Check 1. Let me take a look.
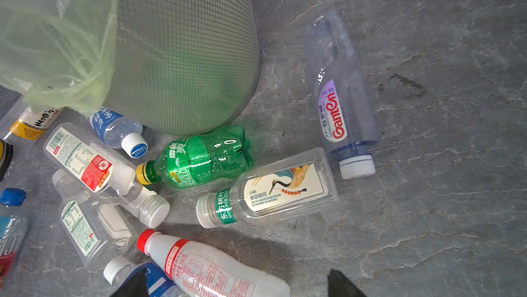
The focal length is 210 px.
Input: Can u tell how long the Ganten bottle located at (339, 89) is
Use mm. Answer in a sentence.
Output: Taking its longest dimension, the Ganten bottle located at (339, 89) measures about 183 mm.
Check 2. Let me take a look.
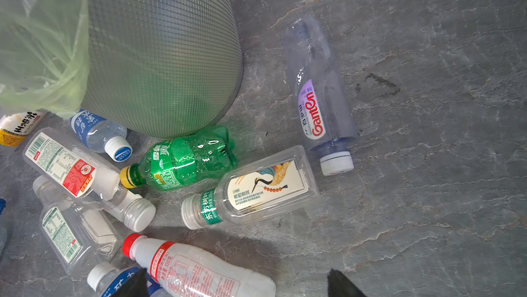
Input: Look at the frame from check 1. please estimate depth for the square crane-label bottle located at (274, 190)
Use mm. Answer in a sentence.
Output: The camera's distance to the square crane-label bottle located at (274, 190) comes out to 213 mm.
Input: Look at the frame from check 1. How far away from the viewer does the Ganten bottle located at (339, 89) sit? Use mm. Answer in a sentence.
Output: The camera is separated from the Ganten bottle located at (339, 89) by 224 mm.
